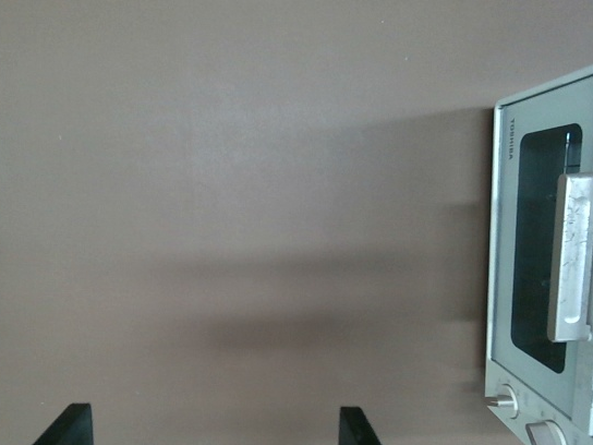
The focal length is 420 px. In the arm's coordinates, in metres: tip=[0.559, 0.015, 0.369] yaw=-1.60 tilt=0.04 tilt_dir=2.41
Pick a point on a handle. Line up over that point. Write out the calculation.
Handle: pixel (571, 256)
Going straight down, the gripper lands at: (250, 258)
Offset right in the picture ≈ 0.256 m
Offset up in the picture ≈ 0.025 m
Picture right, in the arm's axes = (cos(yaw), sin(yaw)) = (cos(-1.60), sin(-1.60)) = (-0.029, -1.000)
Picture up, in the arm's axes = (-sin(yaw), cos(yaw)) = (1.000, -0.029)
Move = offset right · picture right + offset up · picture up = 0.256 · (-0.029, -1.000) + 0.025 · (1.000, -0.029) = (0.018, -0.257) m
New position = tip + move = (0.559, 0.015) + (0.018, -0.257) = (0.577, -0.242) m
Length of the move = √(0.018² + (-0.257)²) = 0.258 m
Lined up already (within 0.02 m)? 0.258 ≥ 0.02, so no
